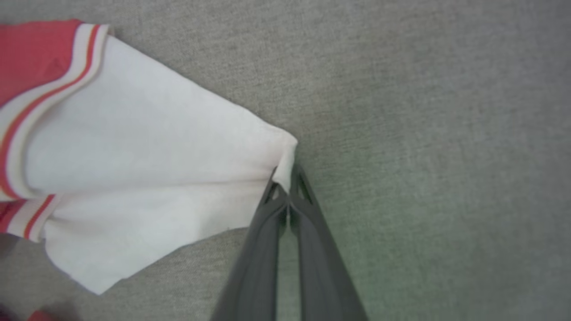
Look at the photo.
distance camera the white sleeve @ (147,155)
4.0 in.

What's the depth of pixel (452,265) in this frame?
3.8 in.

How far does the camera sit from pixel (356,125)?
3.8 in.

Depth reading at pixel (57,187)?
4.1 in.

depth of pixel (170,290)
4.3 in.

Guess how far pixel (107,184) is from the lens.
4.1 in.

Estimate the distance between the camera and pixel (208,58).
4.0 in.

